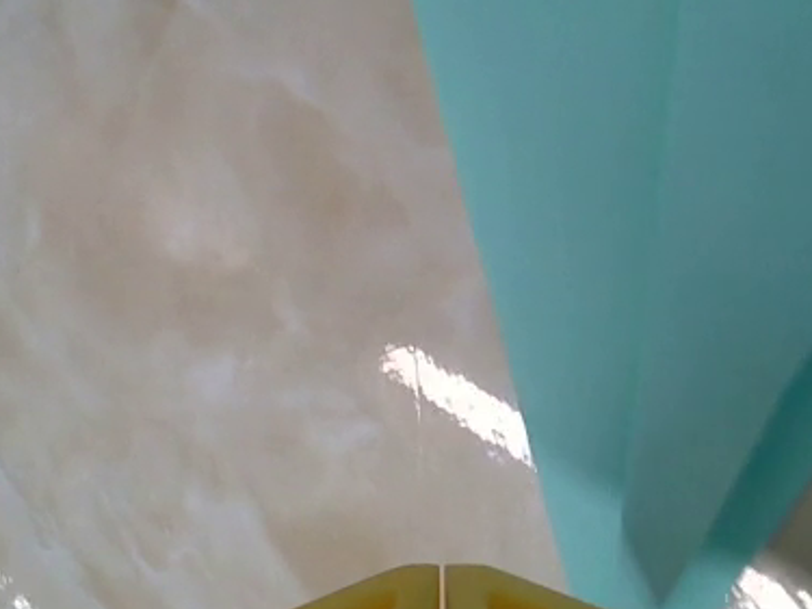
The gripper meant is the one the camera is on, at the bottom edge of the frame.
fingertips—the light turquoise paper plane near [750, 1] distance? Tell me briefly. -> 7.4cm.
